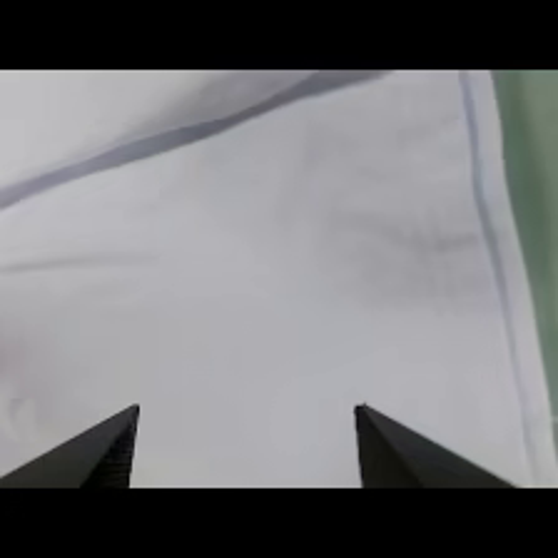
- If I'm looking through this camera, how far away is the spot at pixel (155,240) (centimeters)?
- 28.1 centimeters
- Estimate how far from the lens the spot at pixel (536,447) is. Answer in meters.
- 0.199 meters
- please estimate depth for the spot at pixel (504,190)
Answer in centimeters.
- 18.2 centimeters
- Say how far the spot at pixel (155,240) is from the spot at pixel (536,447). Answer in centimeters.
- 18.5 centimeters
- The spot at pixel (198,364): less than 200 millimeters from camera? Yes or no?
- no
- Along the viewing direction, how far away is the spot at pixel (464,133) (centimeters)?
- 18.4 centimeters
